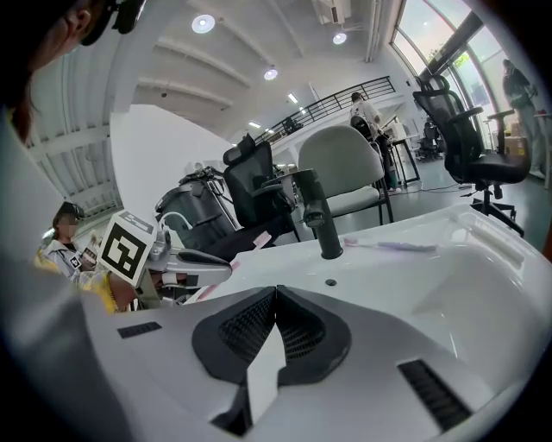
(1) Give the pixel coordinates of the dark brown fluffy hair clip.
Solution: I can't tell, because I don't see any dark brown fluffy hair clip.
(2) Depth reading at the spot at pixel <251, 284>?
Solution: It's 11.2 inches away.
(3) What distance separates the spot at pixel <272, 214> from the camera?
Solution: It's 40.0 inches away.
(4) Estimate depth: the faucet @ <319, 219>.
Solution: Roughly 6.2 inches.
